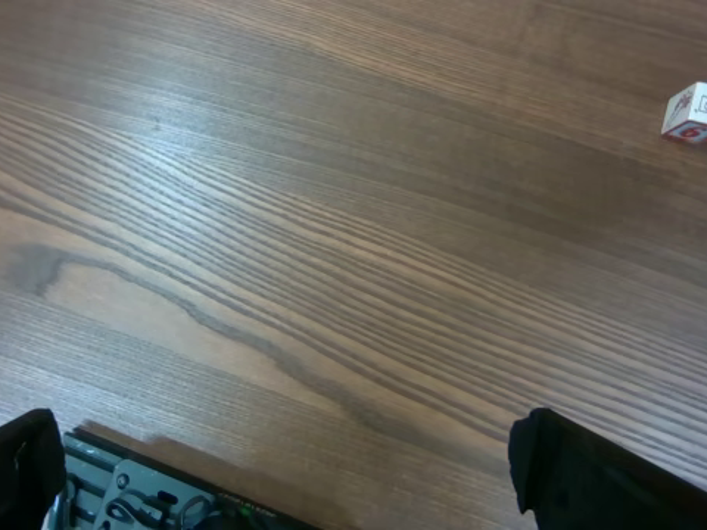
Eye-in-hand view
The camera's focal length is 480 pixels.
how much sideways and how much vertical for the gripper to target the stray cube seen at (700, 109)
Right by 29.5 cm, then up by 2.3 cm
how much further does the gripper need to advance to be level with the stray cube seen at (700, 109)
28.8 cm
